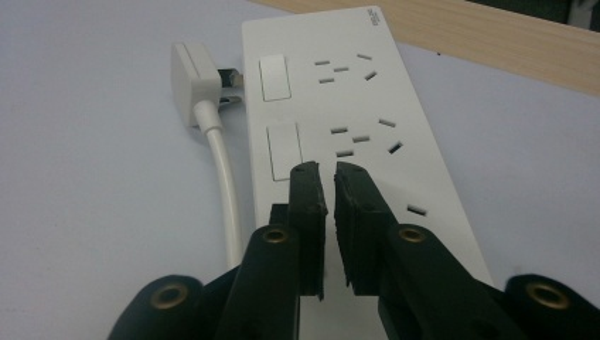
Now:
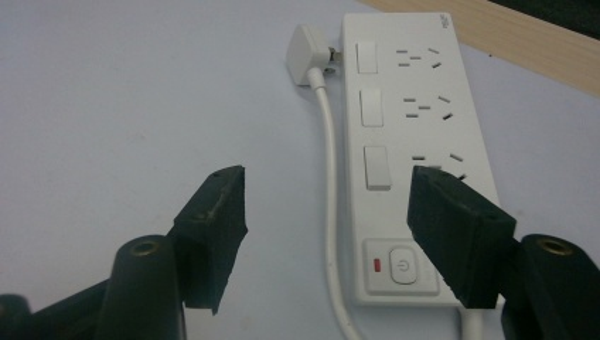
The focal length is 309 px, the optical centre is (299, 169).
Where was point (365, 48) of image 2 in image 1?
[272, 65]
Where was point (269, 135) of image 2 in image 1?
[151, 206]
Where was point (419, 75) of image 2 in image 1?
[349, 93]
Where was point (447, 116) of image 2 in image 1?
[395, 148]
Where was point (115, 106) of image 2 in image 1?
out of view
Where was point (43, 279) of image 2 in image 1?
out of view
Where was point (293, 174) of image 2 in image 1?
[187, 265]
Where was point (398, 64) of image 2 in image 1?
[318, 81]
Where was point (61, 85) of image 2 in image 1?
out of view
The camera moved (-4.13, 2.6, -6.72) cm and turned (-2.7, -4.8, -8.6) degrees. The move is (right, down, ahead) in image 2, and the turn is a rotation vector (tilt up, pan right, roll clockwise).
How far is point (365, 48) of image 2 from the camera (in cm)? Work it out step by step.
Same point in image 1: (272, 65)
Lens distortion: small
With the camera's turn undone = (272, 65) rotated by (2.7, 4.8, 8.6) degrees = (315, 48)
Parallax in x = 315 - 365 = -50 px
Pixels from centre = 315 - 299 = 16 px
Depth = (focal length · move right - pixels from centre · move ahead) / parallax = (309 · (-4.13) - 16 · (-6.72)) / (-50) = (-1276.17 - (-107.52)) / (-50) = -1168.65 / (-50) = 23.4 cm
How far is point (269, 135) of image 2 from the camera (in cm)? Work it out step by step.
Same point in image 1: (151, 206)
Lens distortion: small
With the camera's turn undone = (151, 206) rotated by (2.7, 4.8, 8.6) degrees = (179, 171)
Parallax in x = 179 - 269 = -90 px
Pixels from centre = 179 - 299 = -120 px
Depth = (focal length · move right - pixels from centre · move ahead) / parallax = (309 · (-4.13) - (-120) · (-6.72)) / (-90) = (-1276.17 - 806.4) / (-90) = -2082.57 / (-90) = 23.1 cm
